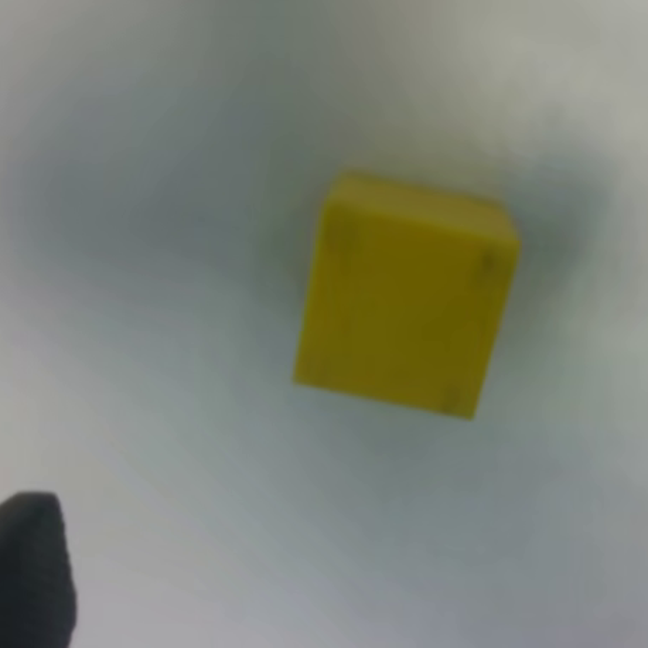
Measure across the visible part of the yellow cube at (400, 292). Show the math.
True span ≈ 4.3 cm
Opposite edges: (311, 274), (502, 314)
Span in the image = √((502 − 311)² + (314 − 274)²) = 195 px
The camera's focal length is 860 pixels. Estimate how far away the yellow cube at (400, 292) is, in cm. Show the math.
Distance from the camera = focal length × true span / span in the image = 860 × 4.3 / 195 = 19.0 cm
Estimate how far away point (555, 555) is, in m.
0.26
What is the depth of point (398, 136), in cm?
21.8
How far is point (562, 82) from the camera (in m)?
0.21
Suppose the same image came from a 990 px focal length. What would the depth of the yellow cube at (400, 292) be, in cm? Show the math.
Distance from the camera = focal length × true span / span in the image = 990 × 4.3 / 195 = 21.8 cm
